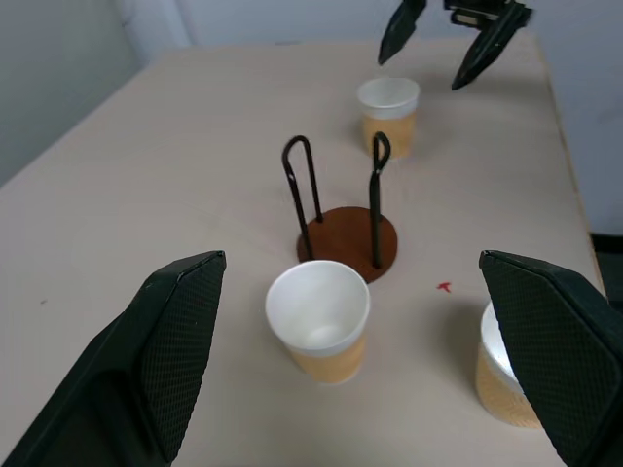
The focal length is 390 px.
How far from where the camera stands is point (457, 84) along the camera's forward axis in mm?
300

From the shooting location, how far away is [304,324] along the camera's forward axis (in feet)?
1.000

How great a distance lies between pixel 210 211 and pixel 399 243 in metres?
0.235

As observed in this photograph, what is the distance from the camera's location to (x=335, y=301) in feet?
1.000

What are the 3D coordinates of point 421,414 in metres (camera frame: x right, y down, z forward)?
(0.082, 0.135, 0.286)

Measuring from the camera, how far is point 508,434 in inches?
10.58

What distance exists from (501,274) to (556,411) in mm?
32

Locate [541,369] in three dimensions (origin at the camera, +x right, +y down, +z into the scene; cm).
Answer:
(4.6, 2.7, 7.7)

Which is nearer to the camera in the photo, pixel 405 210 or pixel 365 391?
pixel 365 391

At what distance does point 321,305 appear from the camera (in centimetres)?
30.8

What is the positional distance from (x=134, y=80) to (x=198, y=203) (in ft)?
1.657

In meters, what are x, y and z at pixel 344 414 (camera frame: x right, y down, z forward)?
(0.024, 0.139, 0.295)

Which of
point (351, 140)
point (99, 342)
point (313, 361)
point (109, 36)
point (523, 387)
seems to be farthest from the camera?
point (109, 36)

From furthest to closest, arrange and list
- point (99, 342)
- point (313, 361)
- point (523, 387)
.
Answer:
1. point (313, 361)
2. point (523, 387)
3. point (99, 342)

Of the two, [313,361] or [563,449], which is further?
[313,361]

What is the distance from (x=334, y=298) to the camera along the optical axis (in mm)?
304

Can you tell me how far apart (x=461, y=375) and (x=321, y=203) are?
235 millimetres

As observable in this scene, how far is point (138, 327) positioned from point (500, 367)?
232 millimetres

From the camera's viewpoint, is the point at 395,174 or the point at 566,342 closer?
the point at 566,342

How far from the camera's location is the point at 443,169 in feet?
1.488

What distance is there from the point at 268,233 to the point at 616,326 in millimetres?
384

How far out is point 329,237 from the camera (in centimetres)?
40.6

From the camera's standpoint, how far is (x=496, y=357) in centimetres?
23.3
